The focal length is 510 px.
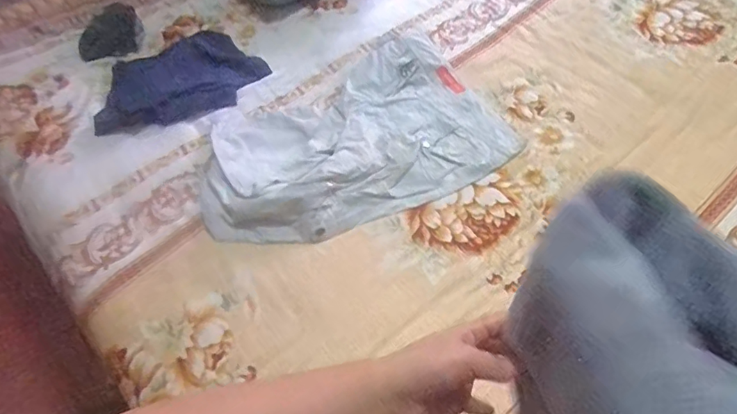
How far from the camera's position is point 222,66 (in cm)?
88.6

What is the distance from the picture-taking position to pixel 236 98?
89.7cm

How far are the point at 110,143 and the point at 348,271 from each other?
46.6 centimetres

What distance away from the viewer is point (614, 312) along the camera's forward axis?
270 mm

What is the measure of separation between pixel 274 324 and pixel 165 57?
1.856 ft

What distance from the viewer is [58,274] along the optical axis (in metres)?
0.700

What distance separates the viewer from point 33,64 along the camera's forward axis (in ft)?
3.245

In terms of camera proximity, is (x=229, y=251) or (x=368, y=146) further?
(x=368, y=146)

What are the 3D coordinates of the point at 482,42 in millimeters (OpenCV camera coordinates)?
(218, -314, 973)

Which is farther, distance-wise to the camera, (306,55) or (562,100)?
(306,55)

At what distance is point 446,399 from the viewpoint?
0.382 meters

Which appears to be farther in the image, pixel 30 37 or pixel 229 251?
pixel 30 37

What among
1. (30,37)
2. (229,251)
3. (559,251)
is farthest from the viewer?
(30,37)

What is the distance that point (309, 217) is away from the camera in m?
0.683

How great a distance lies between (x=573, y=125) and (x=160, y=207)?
643 mm

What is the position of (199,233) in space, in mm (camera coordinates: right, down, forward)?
(-232, 37, 705)

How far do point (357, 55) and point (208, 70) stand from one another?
0.268 metres

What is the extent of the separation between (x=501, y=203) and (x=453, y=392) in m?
0.393

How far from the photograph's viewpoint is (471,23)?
101.1 cm

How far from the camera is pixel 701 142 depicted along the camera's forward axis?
0.755 metres

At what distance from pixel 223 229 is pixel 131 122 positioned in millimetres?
289

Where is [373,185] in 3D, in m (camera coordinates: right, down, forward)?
(0.006, -0.031, 0.731)

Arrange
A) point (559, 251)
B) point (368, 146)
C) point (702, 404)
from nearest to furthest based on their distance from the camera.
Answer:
point (702, 404) < point (559, 251) < point (368, 146)
